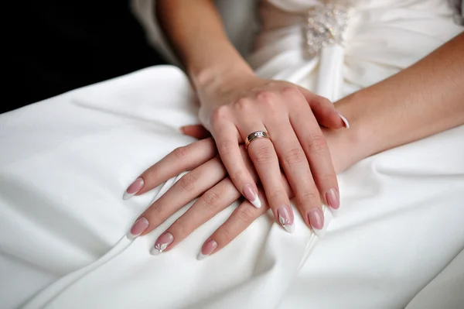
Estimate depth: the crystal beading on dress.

637mm.

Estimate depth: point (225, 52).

670mm.

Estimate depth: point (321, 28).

639mm.

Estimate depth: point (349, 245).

485mm.

